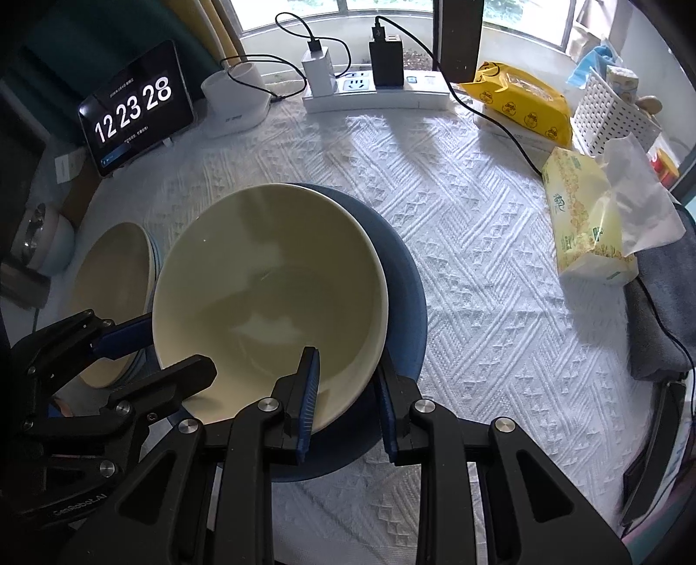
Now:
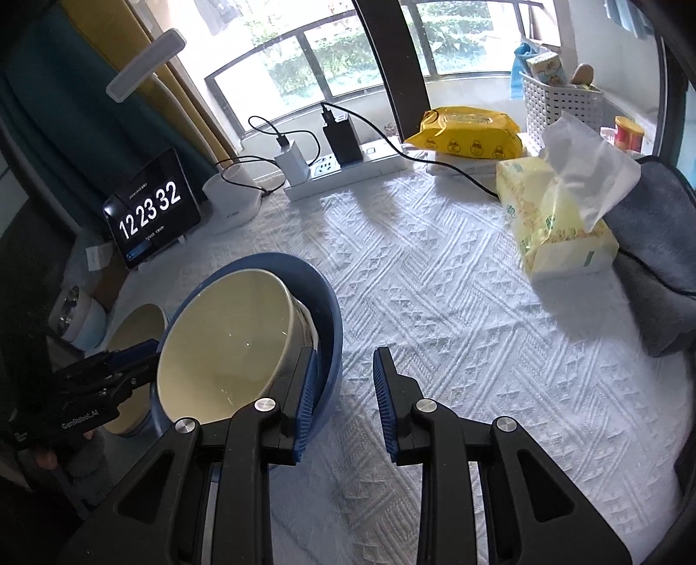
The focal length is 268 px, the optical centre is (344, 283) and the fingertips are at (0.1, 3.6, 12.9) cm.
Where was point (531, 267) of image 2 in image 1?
[568, 265]
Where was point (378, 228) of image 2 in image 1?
[415, 169]
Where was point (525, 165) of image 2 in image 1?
[583, 164]
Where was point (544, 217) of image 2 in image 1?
[592, 224]
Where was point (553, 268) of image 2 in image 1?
[584, 272]
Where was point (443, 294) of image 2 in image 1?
[481, 263]
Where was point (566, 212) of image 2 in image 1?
[611, 230]
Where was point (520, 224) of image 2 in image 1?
[567, 220]
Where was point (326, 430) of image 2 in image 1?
[350, 387]
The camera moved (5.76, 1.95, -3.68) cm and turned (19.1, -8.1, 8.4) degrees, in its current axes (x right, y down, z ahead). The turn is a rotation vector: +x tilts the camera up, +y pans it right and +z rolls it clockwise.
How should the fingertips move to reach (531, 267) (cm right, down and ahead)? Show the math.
Same point in image 1: (568, 265)
Lens distortion: too large to triangulate
Depth by eye ≈ 17.6 cm
Right of the camera ≈ 15.0 cm
Down from the camera ≈ -1.3 cm
Offset = (right, down, depth) − fingertips = (15.0, -1.3, 17.6) − (0.1, 3.6, 12.9) = (14.9, -4.9, 4.7) cm
Between the fingers? no
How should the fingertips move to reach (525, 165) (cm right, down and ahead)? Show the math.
Same point in image 1: (583, 164)
Lens distortion: too large to triangulate
Depth by eye ≈ 19.3 cm
Right of the camera ≈ 17.1 cm
Down from the camera ≈ -11.2 cm
Offset = (right, down, depth) − fingertips = (17.1, -11.2, 19.3) − (0.1, 3.6, 12.9) = (17.0, -14.8, 6.4) cm
Between the fingers? no
